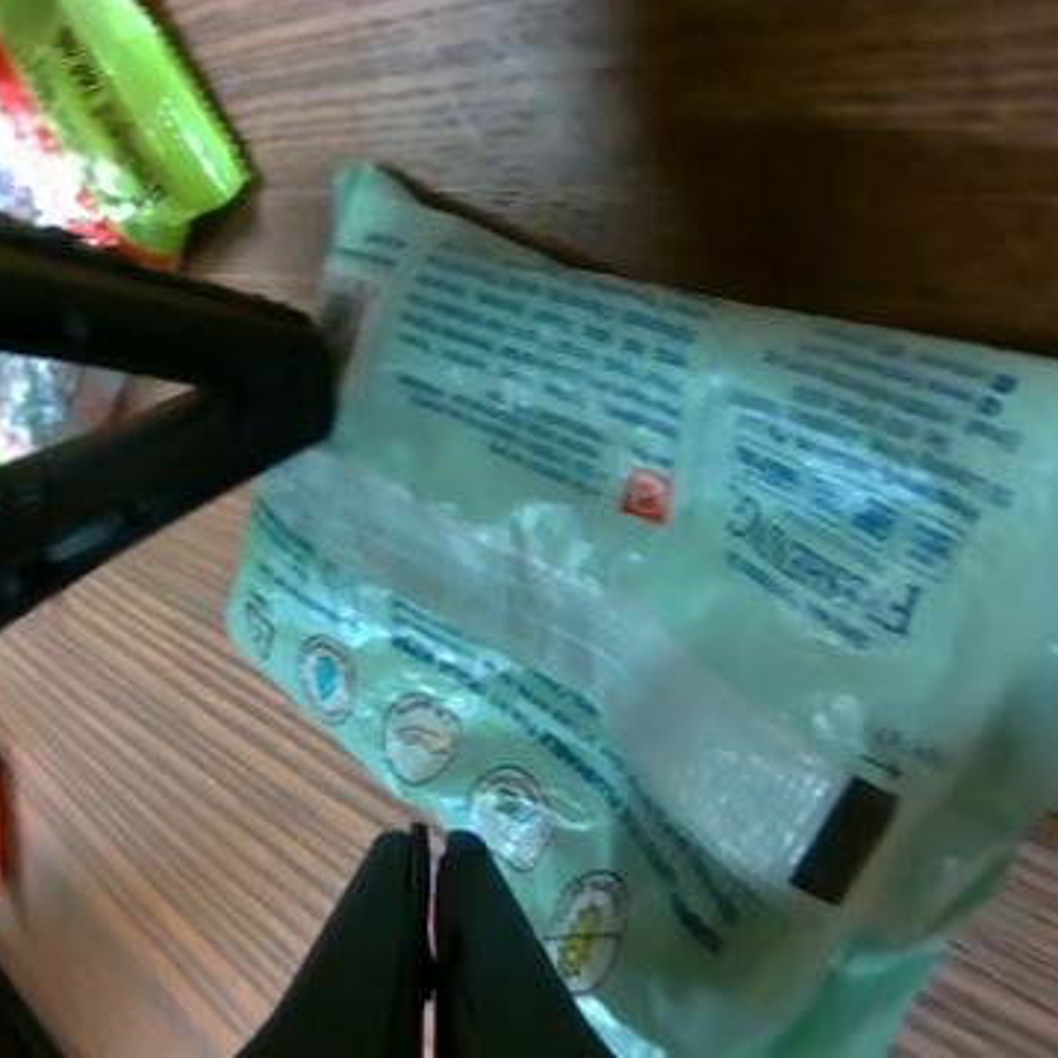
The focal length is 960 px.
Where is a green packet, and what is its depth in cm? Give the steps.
Position in the image: (116, 89)
Opposite edges: (57, 129), (178, 55)
Size in pixels = √((178 − 57)² + (129 − 55)²) = 142 px
Physical size ≈ 2.8 cm
Distance from the camera = focal length × physical size / size in pixels = 960 × 2.8 / 142 = 18.9 cm
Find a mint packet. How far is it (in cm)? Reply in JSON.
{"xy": [711, 561], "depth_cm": 8.9}
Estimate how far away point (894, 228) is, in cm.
9.9
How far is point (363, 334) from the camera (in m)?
0.122
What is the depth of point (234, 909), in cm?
24.0
